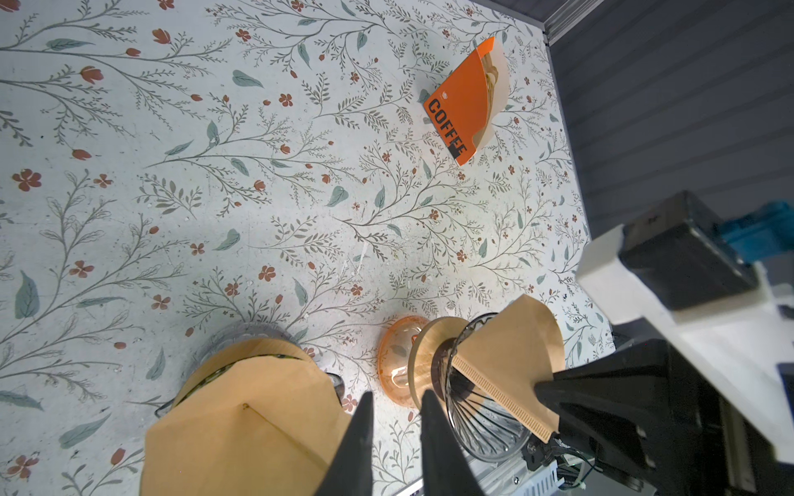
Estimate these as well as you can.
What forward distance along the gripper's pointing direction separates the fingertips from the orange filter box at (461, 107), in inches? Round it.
15 inches from the fingertips.
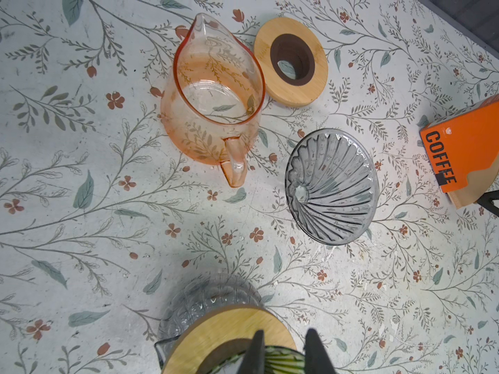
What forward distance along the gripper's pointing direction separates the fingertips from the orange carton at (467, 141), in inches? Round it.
12 inches from the fingertips.
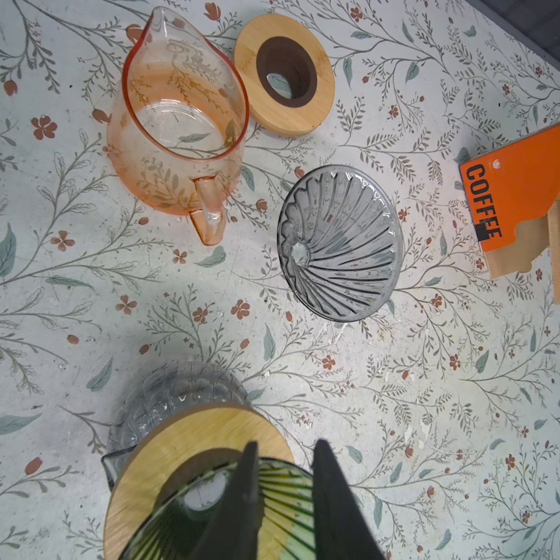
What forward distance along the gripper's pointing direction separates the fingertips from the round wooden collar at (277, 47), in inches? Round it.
11 inches from the fingertips.
